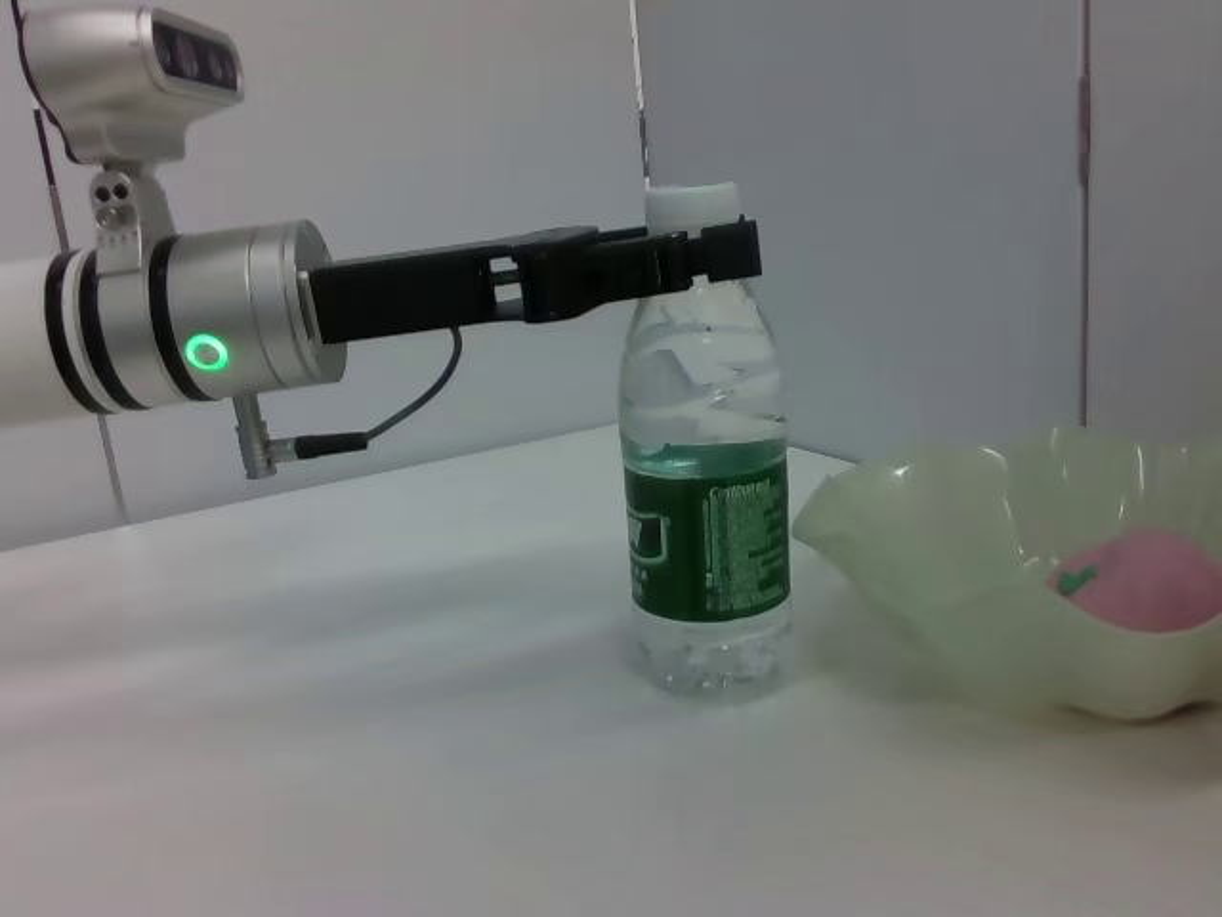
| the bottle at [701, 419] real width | 5.7 centimetres. |
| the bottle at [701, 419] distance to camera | 39.9 centimetres. |
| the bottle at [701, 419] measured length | 15.1 centimetres. |
